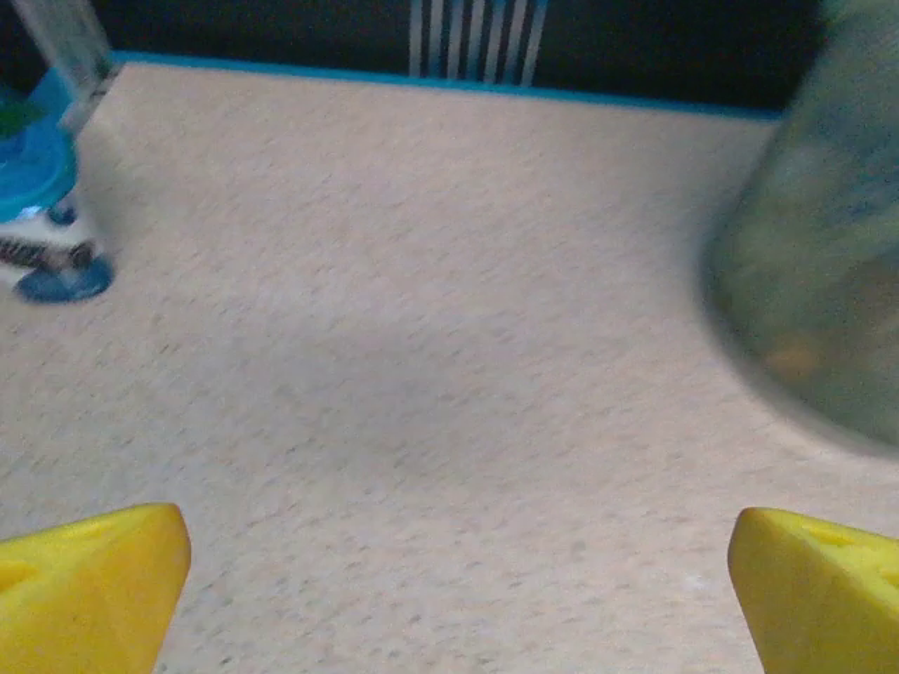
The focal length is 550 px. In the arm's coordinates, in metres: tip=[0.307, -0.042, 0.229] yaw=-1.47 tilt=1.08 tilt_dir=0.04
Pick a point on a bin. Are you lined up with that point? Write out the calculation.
Bin: at (829, 282)
Going straight down, the gripper lands at: (409, 650)
Gap right in the image ≈ 0.212 m
Gap up in the image ≈ 0.168 m
Image right, in the arm's axes = (cos(yaw), sin(yaw)) = (cos(-1.47), sin(-1.47)) = (0.101, -0.995)
Image up, in the arm's axes = (-sin(yaw), cos(yaw)) = (0.995, 0.101)
Move = gap right * image right + gap up * image up = 0.212 * (0.101, -0.995) + 0.168 * (0.995, 0.101) = (0.189, -0.194) m
New position = tip + move = (0.307, -0.042) + (0.189, -0.194) = (0.496, -0.236) m
Distance to move = sqrt(0.189^2 + (-0.194)^2) = 0.271 m
Lined up (within 0.02 m)? 0.271 >= 0.02, so no
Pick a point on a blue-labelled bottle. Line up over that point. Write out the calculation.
Blue-labelled bottle: at (35, 211)
Going straight down, the gripper lands at: (409, 650)
Gap right in the image ≈ -0.212 m
Gap up in the image ≈ 0.190 m
Image right, in the arm's axes = (cos(yaw), sin(yaw)) = (cos(-1.47), sin(-1.47)) = (0.101, -0.995)
Image up, in the arm's axes = (-sin(yaw), cos(yaw)) = (0.995, 0.101)
Move = gap right * image right + gap up * image up = -0.212 * (0.101, -0.995) + 0.190 * (0.995, 0.101) = (0.168, 0.230) m
New position = tip + move = (0.307, -0.042) + (0.168, 0.230) = (0.475, 0.188) m
Distance to move = sqrt(0.168^2 + 0.230^2) = 0.285 m
Lined up before moving (within 0.02 m)? 0.285 >= 0.02, so no
